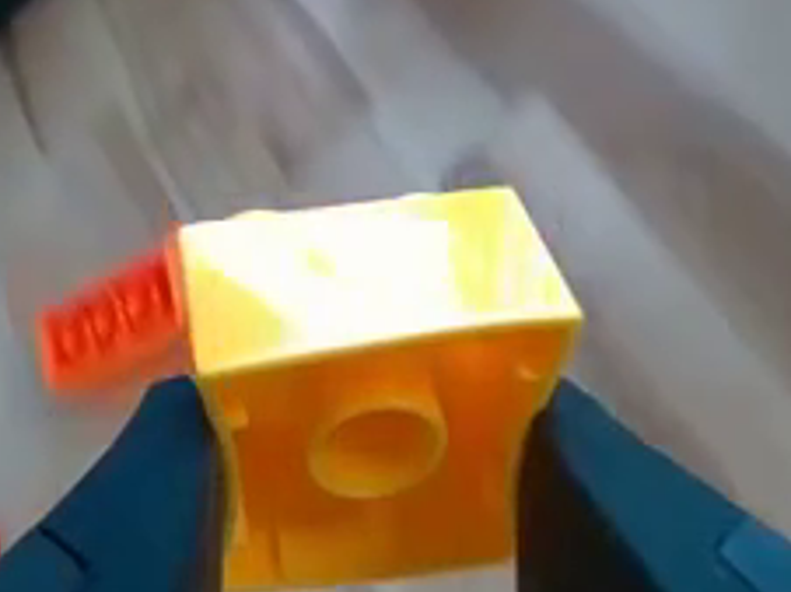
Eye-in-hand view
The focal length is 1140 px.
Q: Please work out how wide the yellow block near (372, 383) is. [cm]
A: That'd be about 3.1 centimeters.
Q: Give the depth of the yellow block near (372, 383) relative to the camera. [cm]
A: 9.5 centimeters.
